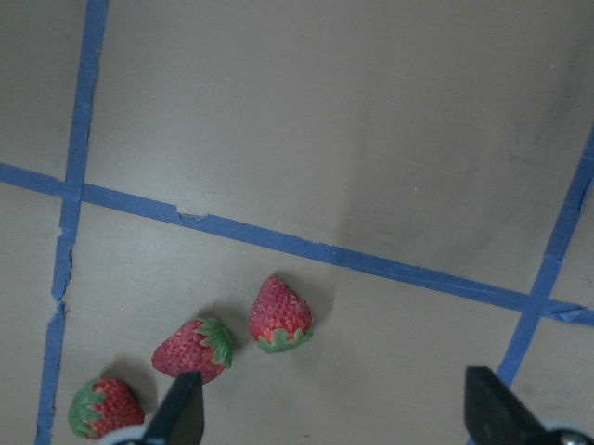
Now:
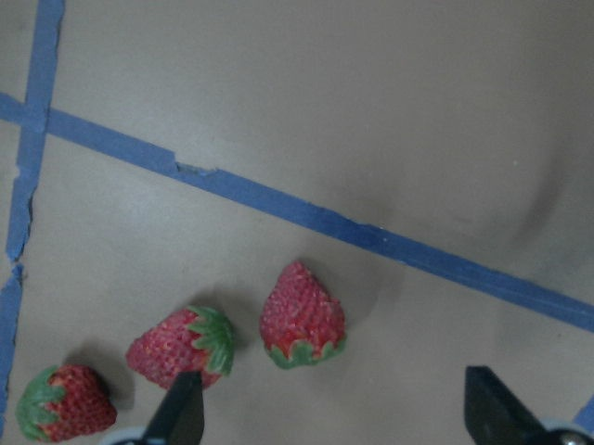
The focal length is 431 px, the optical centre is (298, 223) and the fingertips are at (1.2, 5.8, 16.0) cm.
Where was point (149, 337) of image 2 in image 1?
[169, 343]
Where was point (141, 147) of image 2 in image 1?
[152, 205]
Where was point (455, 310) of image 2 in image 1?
[391, 299]
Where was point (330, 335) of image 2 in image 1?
[299, 324]
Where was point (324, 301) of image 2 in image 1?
[293, 301]
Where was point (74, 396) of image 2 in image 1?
[112, 399]
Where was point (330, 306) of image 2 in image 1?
[298, 304]
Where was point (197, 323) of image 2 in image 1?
[203, 328]
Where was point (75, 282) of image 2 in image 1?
[107, 311]
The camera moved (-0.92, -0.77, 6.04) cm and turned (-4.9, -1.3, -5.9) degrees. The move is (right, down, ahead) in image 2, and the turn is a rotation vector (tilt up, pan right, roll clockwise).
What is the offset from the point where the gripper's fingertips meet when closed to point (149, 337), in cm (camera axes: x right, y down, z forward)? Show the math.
Match in image 1: (169, 343)
Lens distortion: small
Without the rotation = (169, 343) rotated by (4.9, 1.3, 5.9) degrees = (172, 291)
Parallax in y = 291 - 337 = -46 px
Pixels from centre = 291 - 223 = 68 px
Depth = (focal length * move down - pixels from centre * move ahead) / parallax = (431 * (-0.77) - 68 * 6.04) / (-46) = (-331.87 - 410.72) / (-46) = -742.59 / (-46) = 16.1 cm
Right of the camera = (x - centre x) * depth / focal length = (149 - 298) * 16.1 / 431 = -5.6 cm
Down from the camera = (y - centre y) * depth / focal length = (337 - 223) * 16.1 / 431 = 4.3 cm
Offset = (right, down, depth) - fingertips = (-5.6, 4.3, 16.1) - (1.2, 5.8, 16.0) = (-6.8, -1.5, 0.1) cm
If I closed now, would that point be between the fingertips? no
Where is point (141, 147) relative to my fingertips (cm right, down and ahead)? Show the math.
Match in image 1: (152, 205)
Lens distortion: small
Without the rotation = (152, 205) rotated by (4.9, 1.3, 5.9) degrees = (166, 154)
Parallax in x = 166 - 141 = 25 px
Pixels from centre = 166 - 298 = -132 px
Depth = (focal length * move right - pixels from centre * move ahead) / parallax = (431 * (-0.92) - (-132) * 6.04) / 25 = (-396.52 - (-797.28)) / 25 = 400.76 / 25 = 16.0 cm
Right of the camera = (x - centre x) * depth / focal length = (141 - 298) * 16.0 / 431 = -5.8 cm
Down from the camera = (y - centre y) * depth / focal length = (147 - 223) * 16.0 / 431 = -2.8 cm
Offset = (right, down, depth) - fingertips = (-5.8, -2.8, 16.0) - (1.2, 5.8, 16.0) = (-7.0, -8.6, 0.0) cm
If I closed now, would that point be between the fingertips? no
